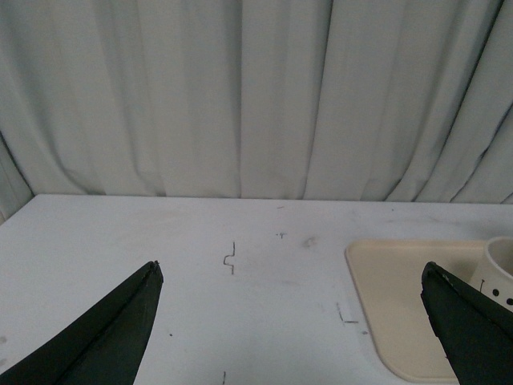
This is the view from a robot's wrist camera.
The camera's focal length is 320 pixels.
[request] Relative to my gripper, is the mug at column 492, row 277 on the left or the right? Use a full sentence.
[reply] From the hand's current position, the mug at column 492, row 277 is to the right.
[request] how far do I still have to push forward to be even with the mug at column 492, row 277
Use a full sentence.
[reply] Ignoring sideways offset, the mug at column 492, row 277 is ahead of the fingertips along the tool axis by 181mm.
